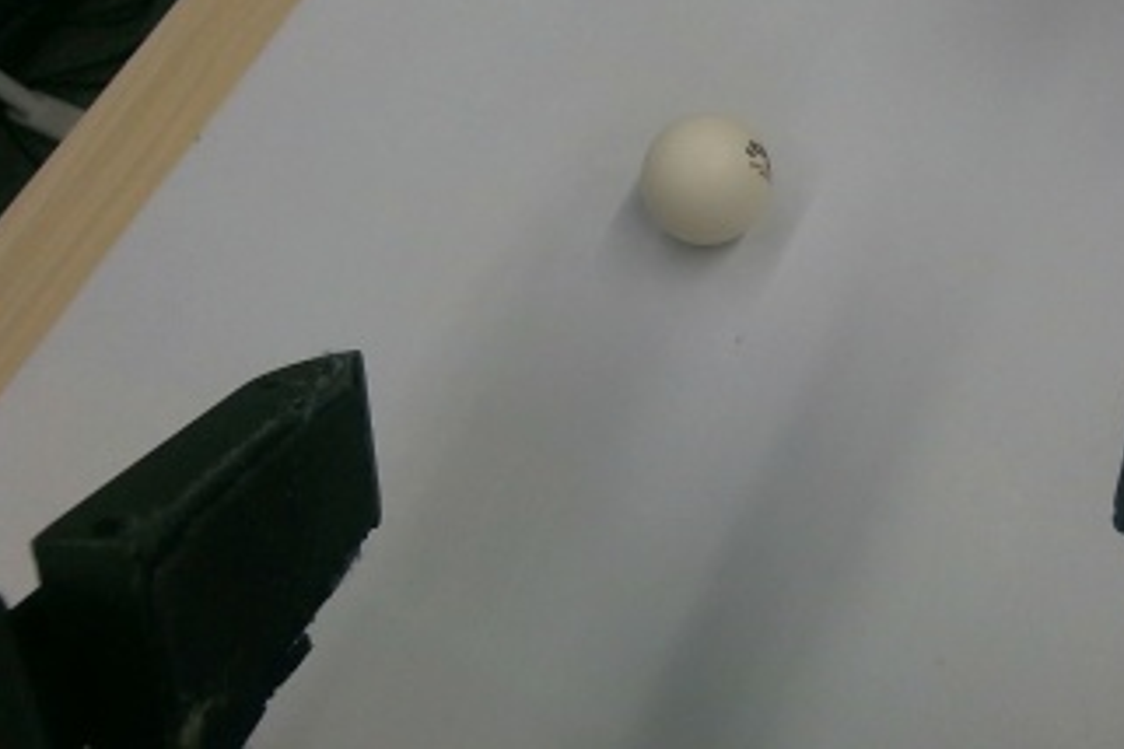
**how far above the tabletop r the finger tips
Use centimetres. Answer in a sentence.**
The tips are 11.9 cm up.

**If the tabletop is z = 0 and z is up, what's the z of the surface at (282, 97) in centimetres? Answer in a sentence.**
Its height is 0.0 cm.

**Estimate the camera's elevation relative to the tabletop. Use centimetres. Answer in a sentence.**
It's 22.7 cm up.

